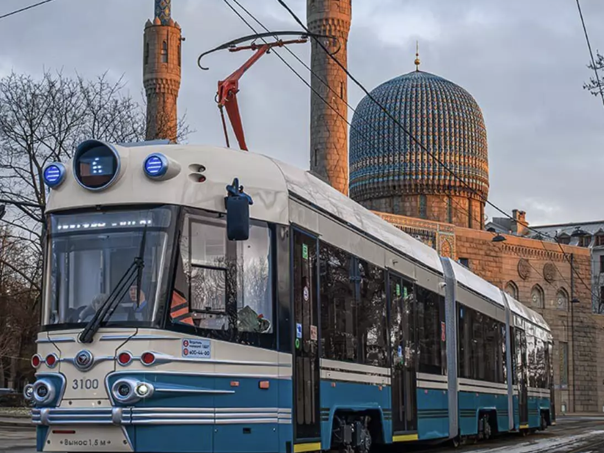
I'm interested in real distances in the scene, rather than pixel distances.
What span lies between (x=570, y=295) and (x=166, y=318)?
227ft

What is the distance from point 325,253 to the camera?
462 inches

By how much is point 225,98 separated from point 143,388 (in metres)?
5.70

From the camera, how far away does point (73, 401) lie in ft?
31.6

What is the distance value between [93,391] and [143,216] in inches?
63.6

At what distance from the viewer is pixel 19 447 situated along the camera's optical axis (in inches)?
753

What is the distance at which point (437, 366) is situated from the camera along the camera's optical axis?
15591 mm

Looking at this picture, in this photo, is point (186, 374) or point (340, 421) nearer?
point (186, 374)

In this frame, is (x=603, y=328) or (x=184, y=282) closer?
(x=184, y=282)

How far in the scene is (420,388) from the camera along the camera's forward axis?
14.7 metres

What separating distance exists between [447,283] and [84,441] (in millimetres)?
8251

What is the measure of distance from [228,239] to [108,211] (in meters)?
1.17

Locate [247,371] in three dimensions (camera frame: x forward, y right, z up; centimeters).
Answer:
(1013, -50, -134)

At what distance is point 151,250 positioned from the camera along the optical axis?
973 cm

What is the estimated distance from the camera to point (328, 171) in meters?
53.1

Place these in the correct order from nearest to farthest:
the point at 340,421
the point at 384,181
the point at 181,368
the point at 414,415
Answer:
1. the point at 181,368
2. the point at 340,421
3. the point at 414,415
4. the point at 384,181

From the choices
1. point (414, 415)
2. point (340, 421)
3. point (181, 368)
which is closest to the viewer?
point (181, 368)

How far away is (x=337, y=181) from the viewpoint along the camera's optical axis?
2105 inches

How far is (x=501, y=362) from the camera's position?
789 inches

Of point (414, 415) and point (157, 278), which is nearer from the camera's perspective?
point (157, 278)

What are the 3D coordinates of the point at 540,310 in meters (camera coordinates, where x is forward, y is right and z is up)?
(73.12, 16.15, -5.67)

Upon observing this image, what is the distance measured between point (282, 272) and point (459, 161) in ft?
211

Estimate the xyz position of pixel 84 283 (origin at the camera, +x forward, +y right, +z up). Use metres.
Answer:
(9.90, -1.97, -0.52)
